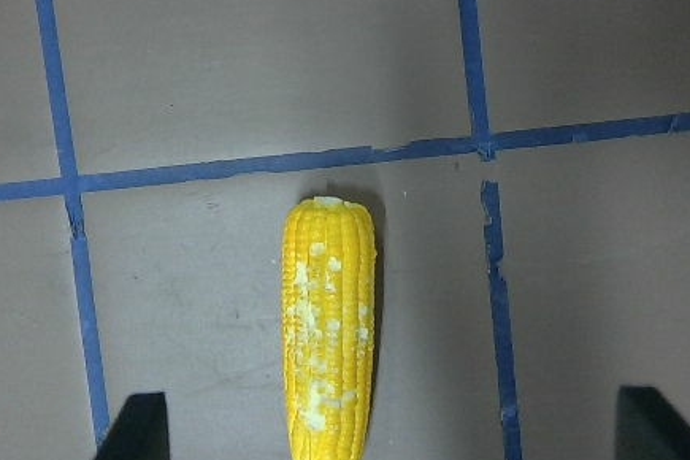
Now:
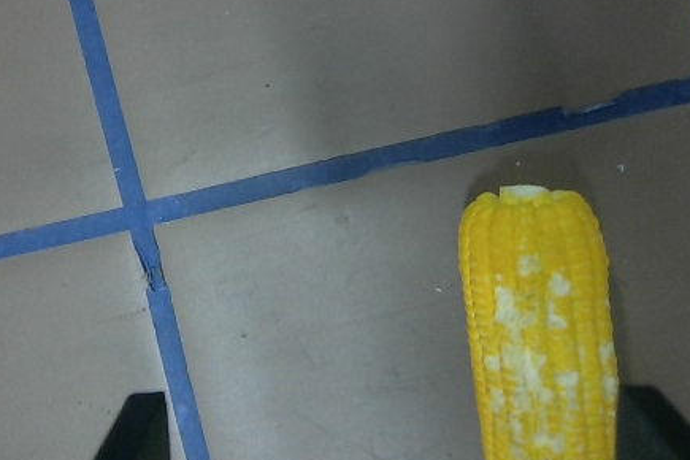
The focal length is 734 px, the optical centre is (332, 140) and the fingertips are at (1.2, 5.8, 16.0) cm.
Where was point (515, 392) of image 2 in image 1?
[300, 331]
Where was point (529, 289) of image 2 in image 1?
[315, 265]
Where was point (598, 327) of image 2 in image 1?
[359, 295]
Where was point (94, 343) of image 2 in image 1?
[29, 271]
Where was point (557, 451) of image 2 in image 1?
[321, 371]
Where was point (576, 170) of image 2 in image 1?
[375, 191]
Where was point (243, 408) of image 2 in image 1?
[129, 328]
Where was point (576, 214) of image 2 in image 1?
[354, 220]
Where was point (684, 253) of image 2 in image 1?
[439, 255]
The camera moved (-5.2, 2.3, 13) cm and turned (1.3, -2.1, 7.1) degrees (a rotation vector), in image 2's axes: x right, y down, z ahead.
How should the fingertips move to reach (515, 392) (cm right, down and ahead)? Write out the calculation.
Match in image 1: (300, 331)
Lens distortion: small
With the camera's turn undone = (300, 331) rotated by (-1.3, 2.1, -7.1) degrees = (352, 350)
Disparity in x = 352 − 515 = -163 px
Pixels from centre = 352 − 332 = 20 px
Depth = (focal length × move right − pixels from centre × move ahead) / disparity = (734 × (-5.2) − 20 × 13) / (-163) = (-3816.8 − 260) / (-163) = -4076.8 / (-163) = 25.0 cm
Right of the camera = (x − centre x) × depth / focal length = (515 − 332) × 25.0 / 734 = 6.2 cm
Down from the camera = (y − centre y) × depth / focal length = (392 − 140) × 25.0 / 734 = 8.6 cm
Offset = (right, down, depth) − fingertips = (6.2, 8.6, 25.0) − (1.2, 5.8, 16.0) = (5.0, 2.8, 9.0) cm
Would the fingertips close on that exact spot? no
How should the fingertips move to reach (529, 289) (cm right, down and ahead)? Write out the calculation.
Match in image 1: (315, 265)
Lens distortion: small
With the camera's turn undone = (315, 265) rotated by (-1.3, 2.1, -7.1) degrees = (359, 282)
Disparity in x = 359 − 529 = -170 px
Pixels from centre = 359 − 332 = 27 px
Depth = (focal length × move right − pixels from centre × move ahead) / disparity = (734 × (-5.2) − 27 × 13) / (-170) = (-3816.8 − 351) / (-170) = -4167.8 / (-170) = 24.5 cm
Right of the camera = (x − centre x) × depth / focal length = (529 − 332) × 24.5 / 734 = 6.6 cm
Down from the camera = (y − centre y) × depth / focal length = (289 − 140) × 24.5 / 734 = 5.0 cm
Offset = (right, down, depth) − fingertips = (6.6, 5.0, 24.5) − (1.2, 5.8, 16.0) = (5.4, -0.8, 8.5) cm
Would the fingertips close on that exact spot? no
